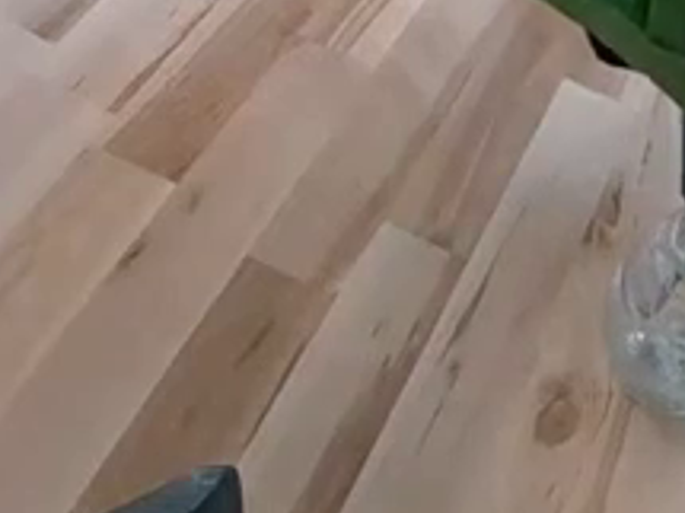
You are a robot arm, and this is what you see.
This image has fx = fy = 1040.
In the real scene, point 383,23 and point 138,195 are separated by 6.9 inches, point to point.
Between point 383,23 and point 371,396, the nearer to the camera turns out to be point 371,396.
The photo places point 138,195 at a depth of 19.1 inches.
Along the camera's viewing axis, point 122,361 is 17.0 inches out.
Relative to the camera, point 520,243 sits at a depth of 19.5 inches.
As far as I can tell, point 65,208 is 18.7 inches from the camera.
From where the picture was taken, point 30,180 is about 19.0 inches away.
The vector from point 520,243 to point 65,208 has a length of 8.1 inches.
